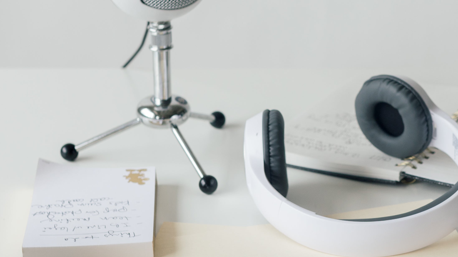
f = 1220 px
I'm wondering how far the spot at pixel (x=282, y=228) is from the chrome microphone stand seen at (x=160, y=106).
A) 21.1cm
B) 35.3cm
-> A
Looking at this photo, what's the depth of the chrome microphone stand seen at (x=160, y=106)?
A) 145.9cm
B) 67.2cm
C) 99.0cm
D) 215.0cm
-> C
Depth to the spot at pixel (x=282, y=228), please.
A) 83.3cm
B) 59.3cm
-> A
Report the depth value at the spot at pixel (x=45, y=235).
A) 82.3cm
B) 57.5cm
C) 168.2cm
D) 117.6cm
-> A
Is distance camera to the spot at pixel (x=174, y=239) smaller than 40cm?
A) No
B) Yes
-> A
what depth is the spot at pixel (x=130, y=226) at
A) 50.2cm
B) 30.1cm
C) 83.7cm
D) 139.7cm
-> C
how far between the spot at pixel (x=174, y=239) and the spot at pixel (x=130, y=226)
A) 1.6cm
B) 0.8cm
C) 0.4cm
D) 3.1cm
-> D
